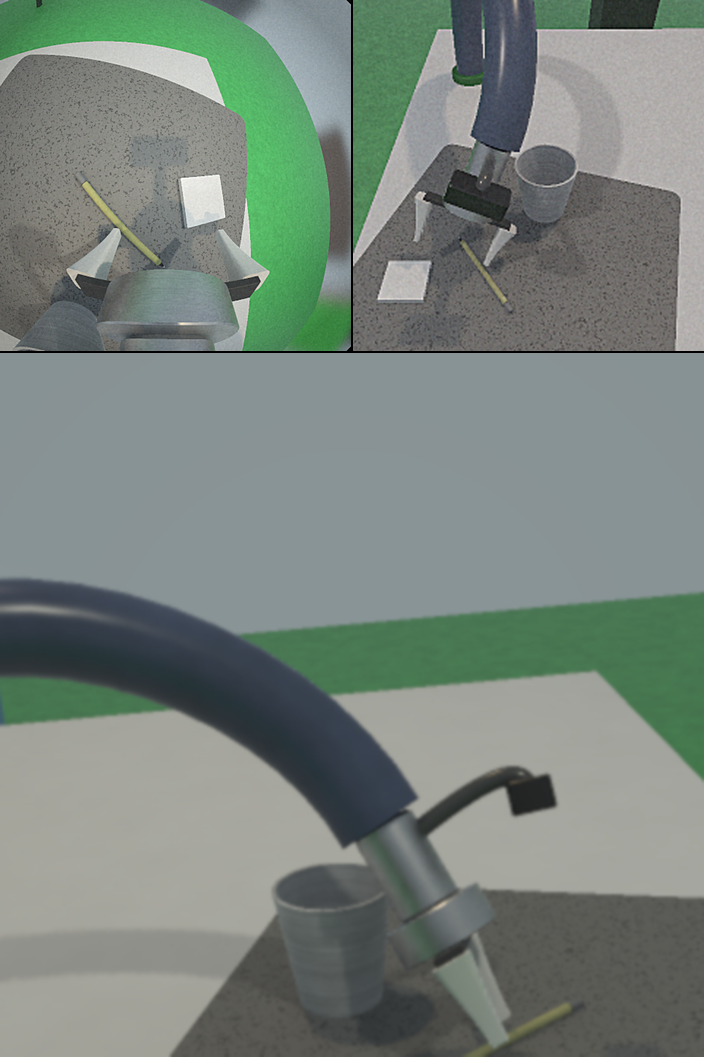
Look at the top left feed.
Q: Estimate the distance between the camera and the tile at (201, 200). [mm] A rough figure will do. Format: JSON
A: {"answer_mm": 186}
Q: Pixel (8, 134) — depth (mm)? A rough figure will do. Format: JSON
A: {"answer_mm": 105}
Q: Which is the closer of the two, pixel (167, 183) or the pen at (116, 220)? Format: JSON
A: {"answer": "pen at (116, 220)"}
